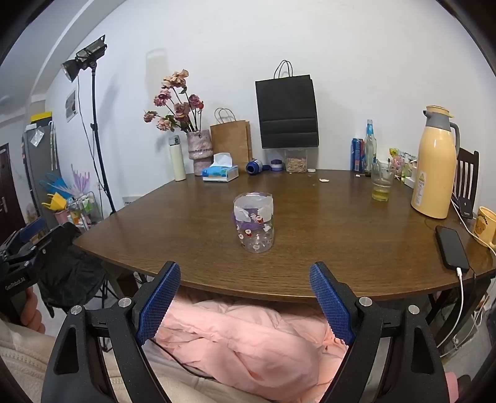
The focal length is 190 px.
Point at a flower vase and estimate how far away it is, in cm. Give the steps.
Location: (200, 148)
Endpoints: (188, 155), (213, 151)
Span in pixels = sqrt((213 - 188)^2 + (155 - 151)^2) = 25 px
True span ≈ 13.2 cm
Depth = focal length * true span / span in pixels = 190 * 13.2 / 25 = 100.3 cm
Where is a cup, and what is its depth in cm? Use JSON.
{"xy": [383, 172], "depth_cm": 45.1}
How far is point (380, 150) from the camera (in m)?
0.76
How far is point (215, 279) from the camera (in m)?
0.28
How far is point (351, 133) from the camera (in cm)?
77.8
